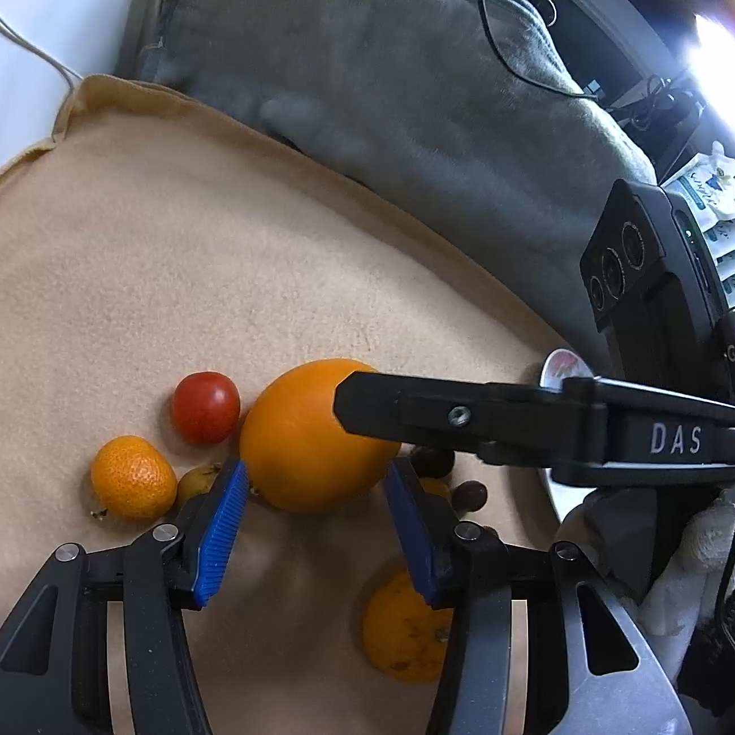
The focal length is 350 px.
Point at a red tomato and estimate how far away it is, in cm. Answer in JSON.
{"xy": [206, 414], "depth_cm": 14.1}
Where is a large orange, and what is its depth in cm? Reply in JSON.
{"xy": [315, 436], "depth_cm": 12.4}
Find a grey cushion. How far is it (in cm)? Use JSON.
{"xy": [411, 113], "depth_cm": 17.2}
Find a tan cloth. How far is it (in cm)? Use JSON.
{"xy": [156, 283], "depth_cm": 16.9}
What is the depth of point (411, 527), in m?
0.08
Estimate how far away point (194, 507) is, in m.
0.09
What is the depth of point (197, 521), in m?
0.08
